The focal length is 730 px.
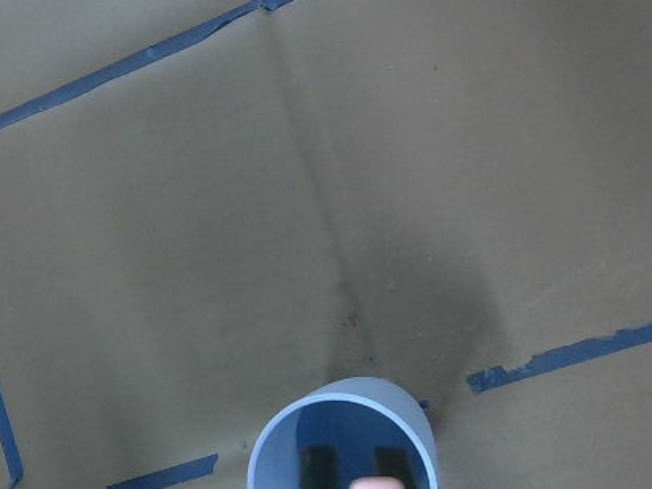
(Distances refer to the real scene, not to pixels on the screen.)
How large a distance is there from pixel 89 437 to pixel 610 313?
304 mm

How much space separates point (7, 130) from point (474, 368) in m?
0.315

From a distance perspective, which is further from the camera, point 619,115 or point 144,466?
point 144,466

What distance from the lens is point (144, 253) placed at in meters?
0.430

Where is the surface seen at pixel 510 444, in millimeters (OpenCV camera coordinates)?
(96, 104, 387)

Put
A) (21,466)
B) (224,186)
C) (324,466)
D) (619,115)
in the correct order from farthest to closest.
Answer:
(21,466)
(224,186)
(619,115)
(324,466)

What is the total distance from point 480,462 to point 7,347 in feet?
0.951

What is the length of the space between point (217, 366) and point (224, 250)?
6.7 centimetres

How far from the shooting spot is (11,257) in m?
0.448

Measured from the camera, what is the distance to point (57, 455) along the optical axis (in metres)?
0.442

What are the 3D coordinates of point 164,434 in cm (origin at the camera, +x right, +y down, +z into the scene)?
(-9.4, 11.1, 42.8)

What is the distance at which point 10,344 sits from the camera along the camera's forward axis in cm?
44.9

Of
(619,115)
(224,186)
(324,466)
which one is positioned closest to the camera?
(324,466)

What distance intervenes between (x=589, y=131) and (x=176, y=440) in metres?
0.286

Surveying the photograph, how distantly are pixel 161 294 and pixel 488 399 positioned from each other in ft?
0.635

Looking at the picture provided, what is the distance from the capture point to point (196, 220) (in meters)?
0.423

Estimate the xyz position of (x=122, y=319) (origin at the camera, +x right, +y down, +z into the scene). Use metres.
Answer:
(-0.121, 0.045, 0.433)

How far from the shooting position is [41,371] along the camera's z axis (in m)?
0.444

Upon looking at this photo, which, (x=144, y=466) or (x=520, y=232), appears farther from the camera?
(x=144, y=466)

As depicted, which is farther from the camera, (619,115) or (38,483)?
(38,483)

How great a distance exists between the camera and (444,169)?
0.394 meters

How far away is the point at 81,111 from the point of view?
438 millimetres

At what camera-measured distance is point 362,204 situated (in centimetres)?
40.3
